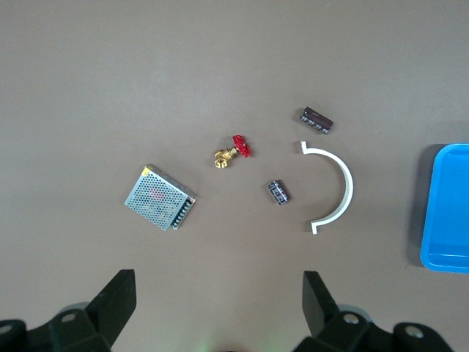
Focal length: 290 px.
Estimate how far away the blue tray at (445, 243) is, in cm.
59.7
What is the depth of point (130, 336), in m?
0.71
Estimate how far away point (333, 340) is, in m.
0.09
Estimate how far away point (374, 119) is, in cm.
56.9
